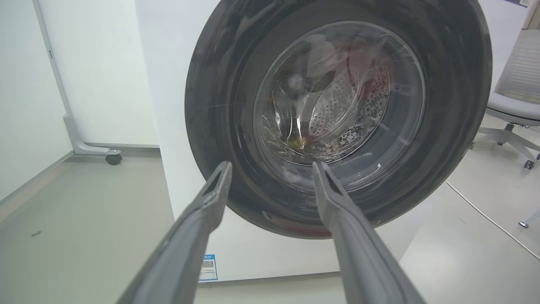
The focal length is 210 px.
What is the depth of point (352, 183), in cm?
43.8
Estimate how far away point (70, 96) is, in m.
0.83
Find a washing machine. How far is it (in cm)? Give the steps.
Position in the image: (270, 168)
Edge pixels: (159, 140), (472, 140)
Span in the image = 472 − 159 = 313 px
Real span ≈ 56.5 cm
Distance from the camera = focal length × real span ÷ span in the image = 210 × 56.5 ÷ 313 = 37.9 cm
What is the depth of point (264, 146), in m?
0.38
